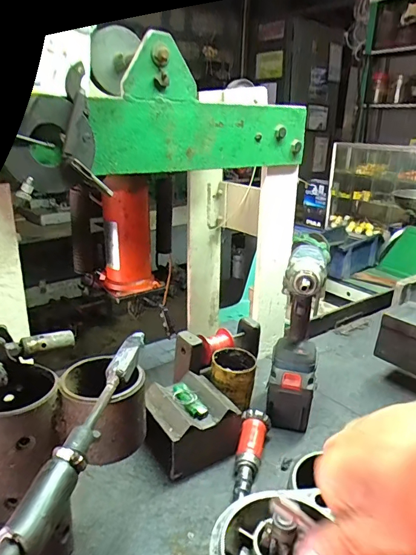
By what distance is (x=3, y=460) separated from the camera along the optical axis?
410 millimetres

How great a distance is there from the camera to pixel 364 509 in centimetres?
22.8

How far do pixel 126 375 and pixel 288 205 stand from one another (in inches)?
28.11

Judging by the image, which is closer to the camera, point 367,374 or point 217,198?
point 367,374

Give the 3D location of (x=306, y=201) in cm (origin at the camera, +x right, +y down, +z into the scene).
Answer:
(52.4, -40.5, 226.2)

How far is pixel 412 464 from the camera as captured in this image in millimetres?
218

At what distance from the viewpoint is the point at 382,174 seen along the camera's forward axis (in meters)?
1.986

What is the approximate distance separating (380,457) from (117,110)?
2.080 feet

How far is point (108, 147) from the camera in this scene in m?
0.697

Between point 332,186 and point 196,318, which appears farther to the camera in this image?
point 332,186

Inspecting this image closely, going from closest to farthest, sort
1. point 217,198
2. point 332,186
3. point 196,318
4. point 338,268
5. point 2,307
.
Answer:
point 2,307, point 217,198, point 196,318, point 338,268, point 332,186

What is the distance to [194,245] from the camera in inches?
50.56

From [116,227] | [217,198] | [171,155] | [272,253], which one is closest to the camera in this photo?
[171,155]

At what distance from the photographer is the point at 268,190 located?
100.5 centimetres

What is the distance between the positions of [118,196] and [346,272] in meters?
1.086

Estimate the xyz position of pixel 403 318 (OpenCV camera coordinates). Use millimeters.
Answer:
(377, 80, 818)

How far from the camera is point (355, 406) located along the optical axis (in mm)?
804

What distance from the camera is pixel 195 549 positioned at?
51.9 cm

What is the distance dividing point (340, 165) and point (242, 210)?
1137 millimetres

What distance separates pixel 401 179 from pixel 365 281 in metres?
0.500

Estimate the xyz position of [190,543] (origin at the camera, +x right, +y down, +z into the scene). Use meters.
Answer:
(-0.022, 0.330, 0.526)

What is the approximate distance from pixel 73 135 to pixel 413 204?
1248mm

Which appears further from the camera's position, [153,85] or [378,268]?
[378,268]
